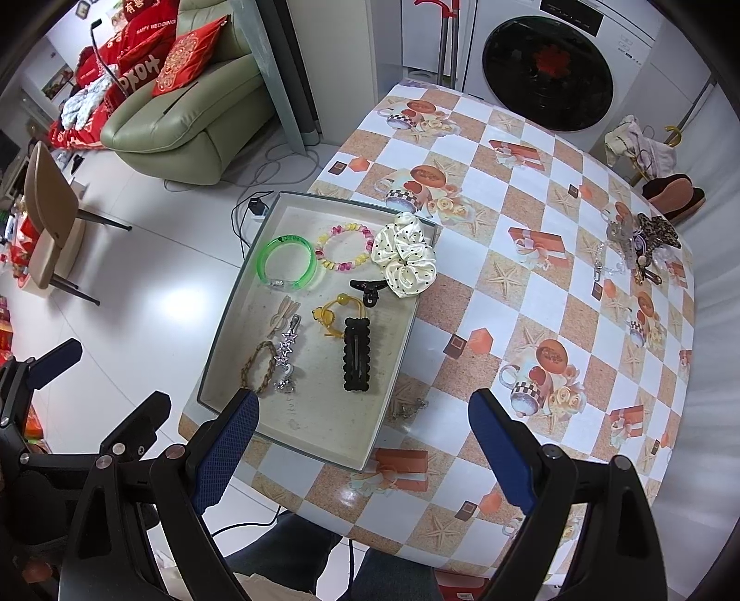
How far away does the table at (508, 296) sit from the point where this was shot? Roughly is fine. It may not be in the frame, in which case answer "none".
Answer: The camera sees the table at (508, 296) at a depth of 13 inches.
Please tell me the depth of the spot at pixel (300, 460) as seen from the camera. Roughly is fine.
Answer: The estimated depth of the spot at pixel (300, 460) from the camera is 12 inches.
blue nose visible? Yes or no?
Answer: no
Point to the tray, then give the depth in inches. It may not be in the frame, in which case answer "none".
Answer: (397, 342), 13 inches
Depth estimate for the spot at pixel (295, 526), please. Roughly is fine.
Answer: The camera's distance to the spot at pixel (295, 526) comes out to 16 inches.
